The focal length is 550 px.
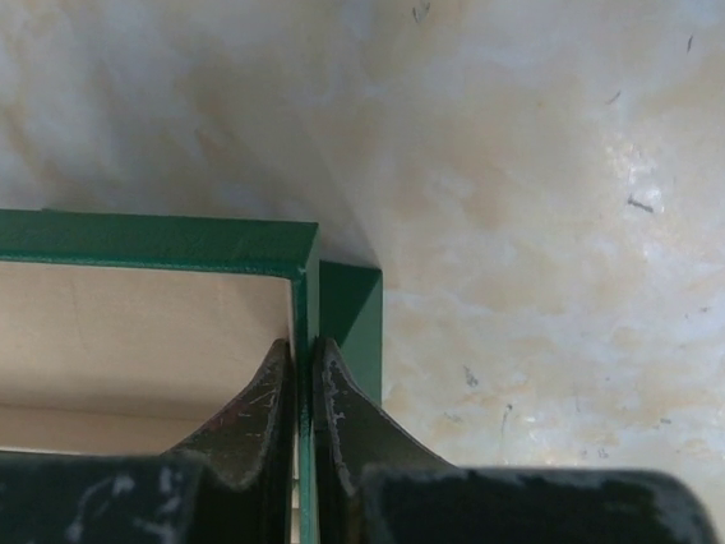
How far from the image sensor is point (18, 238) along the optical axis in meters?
0.12

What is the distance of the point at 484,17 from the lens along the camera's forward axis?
0.484 ft

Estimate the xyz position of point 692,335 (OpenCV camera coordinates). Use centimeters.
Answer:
(10.2, 2.0, 17.8)

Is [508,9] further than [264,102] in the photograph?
No

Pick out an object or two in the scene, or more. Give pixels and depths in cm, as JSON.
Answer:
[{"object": "tray", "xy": [49, 235], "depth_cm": 11.9}]

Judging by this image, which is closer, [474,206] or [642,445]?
[474,206]

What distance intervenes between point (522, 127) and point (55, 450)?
6.29 inches

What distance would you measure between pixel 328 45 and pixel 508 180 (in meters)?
0.07

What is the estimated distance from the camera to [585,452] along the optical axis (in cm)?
22.2

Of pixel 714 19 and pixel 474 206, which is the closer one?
pixel 714 19

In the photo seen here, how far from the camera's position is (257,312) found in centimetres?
14.0

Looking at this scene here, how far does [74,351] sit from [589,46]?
0.519ft

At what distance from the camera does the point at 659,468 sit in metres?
0.21

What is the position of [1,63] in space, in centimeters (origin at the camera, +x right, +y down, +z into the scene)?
(-14.6, -8.5, 21.2)

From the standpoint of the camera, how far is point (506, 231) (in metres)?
0.18

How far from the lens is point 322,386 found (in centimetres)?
10.5

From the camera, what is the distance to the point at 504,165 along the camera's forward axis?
0.551ft

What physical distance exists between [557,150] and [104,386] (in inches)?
5.72
